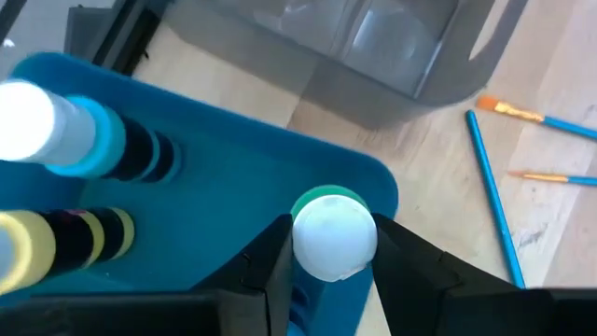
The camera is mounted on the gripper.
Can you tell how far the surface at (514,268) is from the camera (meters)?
Roughly 0.183 meters.
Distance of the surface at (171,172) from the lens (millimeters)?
Roughly 186 millimeters.
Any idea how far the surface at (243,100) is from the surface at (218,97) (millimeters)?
Roughly 17 millimeters.
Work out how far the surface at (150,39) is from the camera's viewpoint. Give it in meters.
Roughly 0.205 meters.
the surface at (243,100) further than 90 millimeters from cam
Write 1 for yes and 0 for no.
1
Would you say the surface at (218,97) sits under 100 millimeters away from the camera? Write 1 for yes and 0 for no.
0
